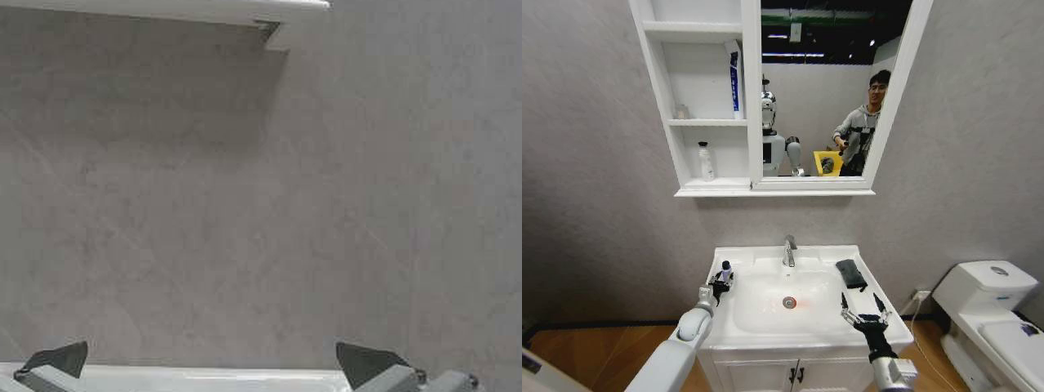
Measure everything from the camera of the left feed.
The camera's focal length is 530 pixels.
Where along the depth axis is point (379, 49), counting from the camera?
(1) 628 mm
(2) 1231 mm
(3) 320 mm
(1) 628 mm

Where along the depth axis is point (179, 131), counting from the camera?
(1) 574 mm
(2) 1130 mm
(1) 574 mm

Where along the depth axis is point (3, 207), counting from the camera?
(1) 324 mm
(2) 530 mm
(2) 530 mm

